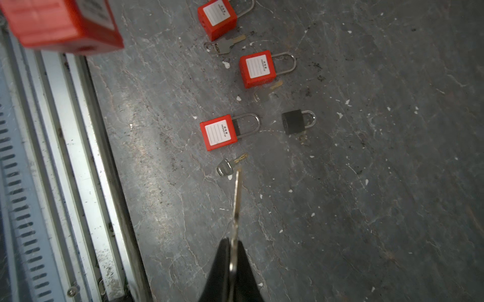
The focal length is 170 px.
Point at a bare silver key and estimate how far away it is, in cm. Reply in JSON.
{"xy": [219, 47], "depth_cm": 25.9}
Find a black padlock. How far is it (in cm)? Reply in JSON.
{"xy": [293, 120], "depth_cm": 25.8}
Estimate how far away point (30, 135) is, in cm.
22.9
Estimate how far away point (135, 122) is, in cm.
24.5
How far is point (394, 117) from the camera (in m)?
0.289
